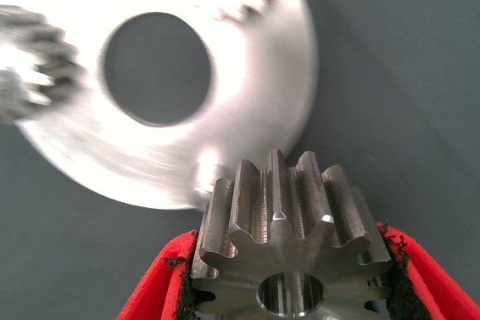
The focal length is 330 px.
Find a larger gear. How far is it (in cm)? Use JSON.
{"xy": [287, 265], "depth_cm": 7.4}
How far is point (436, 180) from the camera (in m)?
0.18
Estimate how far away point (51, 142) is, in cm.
15.1
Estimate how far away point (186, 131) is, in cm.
15.4
